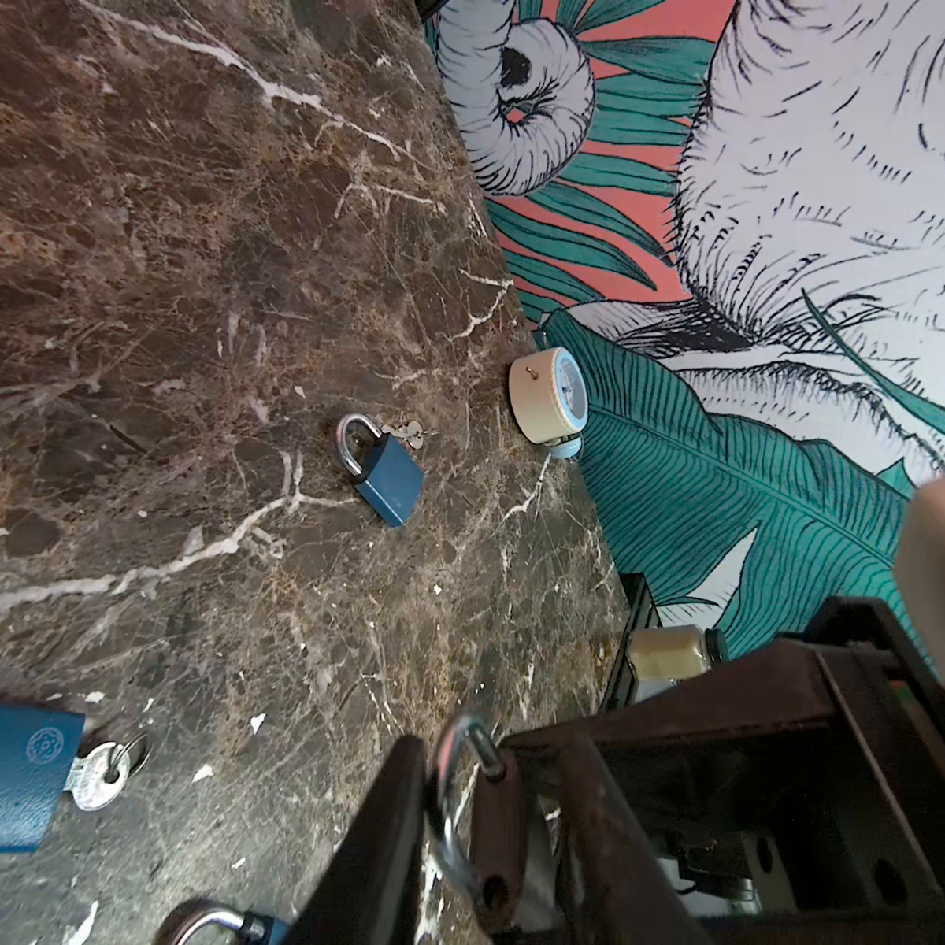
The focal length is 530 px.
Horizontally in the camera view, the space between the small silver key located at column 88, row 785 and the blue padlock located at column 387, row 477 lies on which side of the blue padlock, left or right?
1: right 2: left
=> 2: left
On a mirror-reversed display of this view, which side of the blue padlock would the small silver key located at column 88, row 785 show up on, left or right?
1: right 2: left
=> 1: right
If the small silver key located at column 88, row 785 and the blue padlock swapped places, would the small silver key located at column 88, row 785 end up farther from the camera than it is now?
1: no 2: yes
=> 2: yes
